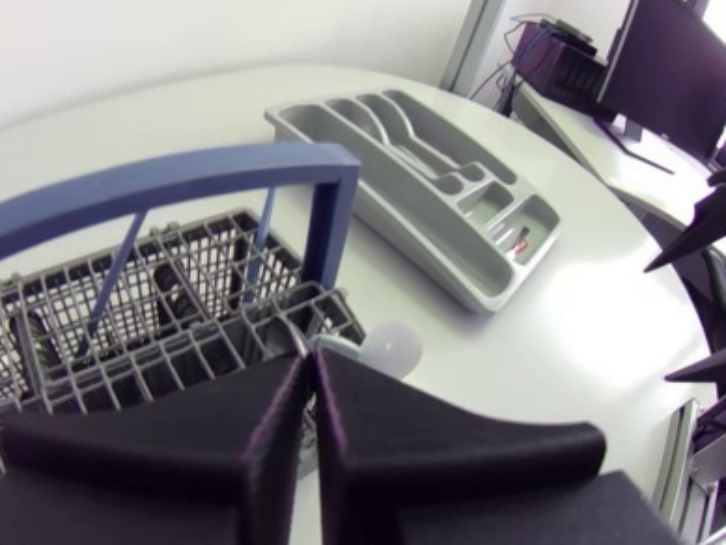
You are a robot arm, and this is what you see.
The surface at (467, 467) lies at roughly 39 millimetres from the camera.
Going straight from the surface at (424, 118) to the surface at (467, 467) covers 670 millimetres.
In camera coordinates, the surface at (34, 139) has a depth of 411 millimetres.
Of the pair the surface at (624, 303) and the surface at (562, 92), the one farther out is the surface at (562, 92).
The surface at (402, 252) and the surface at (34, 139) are 495 millimetres apart.
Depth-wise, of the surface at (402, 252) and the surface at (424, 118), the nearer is the surface at (402, 252).
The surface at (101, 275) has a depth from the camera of 204 millimetres.
